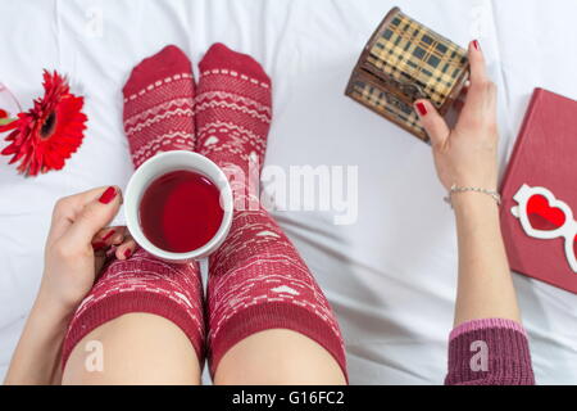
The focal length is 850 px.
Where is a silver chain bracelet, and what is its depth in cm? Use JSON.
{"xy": [473, 190], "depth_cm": 99.4}
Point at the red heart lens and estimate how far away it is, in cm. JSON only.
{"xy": [544, 215], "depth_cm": 102.7}
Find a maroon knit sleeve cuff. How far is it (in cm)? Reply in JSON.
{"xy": [489, 355], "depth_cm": 87.0}
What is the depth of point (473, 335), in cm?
89.0
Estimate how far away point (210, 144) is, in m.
1.11
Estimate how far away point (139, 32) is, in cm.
109.7
